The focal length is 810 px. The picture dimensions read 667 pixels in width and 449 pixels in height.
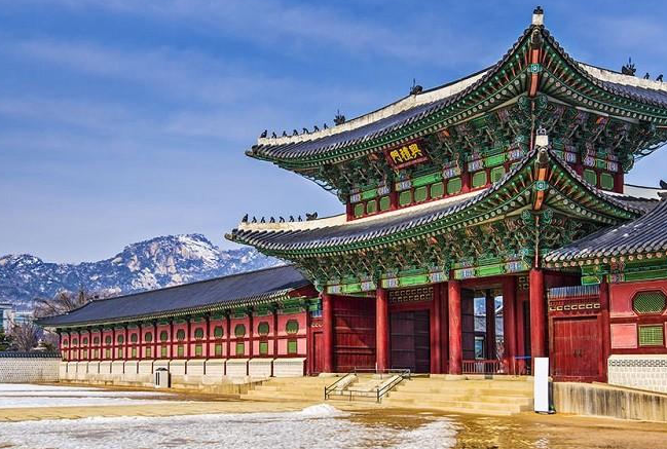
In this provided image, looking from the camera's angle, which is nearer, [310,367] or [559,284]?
[559,284]

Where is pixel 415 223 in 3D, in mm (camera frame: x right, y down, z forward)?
(3007, -37, 29726)

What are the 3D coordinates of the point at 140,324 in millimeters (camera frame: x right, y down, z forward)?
(-12979, 6702, 54976)

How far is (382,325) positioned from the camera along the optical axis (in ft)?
110

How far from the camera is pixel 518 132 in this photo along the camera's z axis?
1137 inches

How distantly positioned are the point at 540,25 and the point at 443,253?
9392 mm

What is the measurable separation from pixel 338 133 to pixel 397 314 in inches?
389

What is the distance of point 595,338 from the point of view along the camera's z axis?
25.1 metres

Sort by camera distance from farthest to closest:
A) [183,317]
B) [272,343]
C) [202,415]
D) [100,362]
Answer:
[100,362], [183,317], [272,343], [202,415]

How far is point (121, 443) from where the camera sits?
50.4ft

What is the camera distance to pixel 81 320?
61252mm

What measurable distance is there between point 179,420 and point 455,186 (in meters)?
15.8

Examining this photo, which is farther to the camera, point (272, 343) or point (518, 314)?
point (272, 343)

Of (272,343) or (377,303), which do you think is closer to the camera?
(377,303)

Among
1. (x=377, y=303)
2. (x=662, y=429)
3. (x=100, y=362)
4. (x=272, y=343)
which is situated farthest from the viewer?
(x=100, y=362)

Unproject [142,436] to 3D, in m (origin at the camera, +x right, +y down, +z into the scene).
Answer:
(-3.90, 4.32, 16.67)

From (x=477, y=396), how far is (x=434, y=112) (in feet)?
35.1

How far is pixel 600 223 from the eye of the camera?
26900 mm

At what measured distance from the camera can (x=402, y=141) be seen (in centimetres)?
3314

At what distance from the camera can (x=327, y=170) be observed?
3860 cm

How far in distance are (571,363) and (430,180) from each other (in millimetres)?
10908

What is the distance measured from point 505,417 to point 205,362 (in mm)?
27032

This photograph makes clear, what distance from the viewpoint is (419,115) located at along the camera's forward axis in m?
31.2
